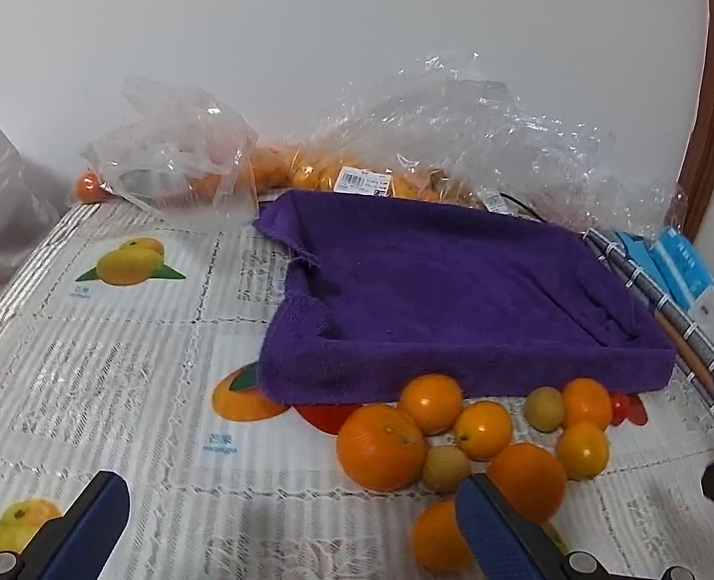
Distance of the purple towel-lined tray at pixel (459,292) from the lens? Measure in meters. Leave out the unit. 0.328
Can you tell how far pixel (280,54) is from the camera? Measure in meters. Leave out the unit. 0.445
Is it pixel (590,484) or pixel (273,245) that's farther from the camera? pixel (273,245)
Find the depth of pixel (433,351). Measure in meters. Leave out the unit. 0.214
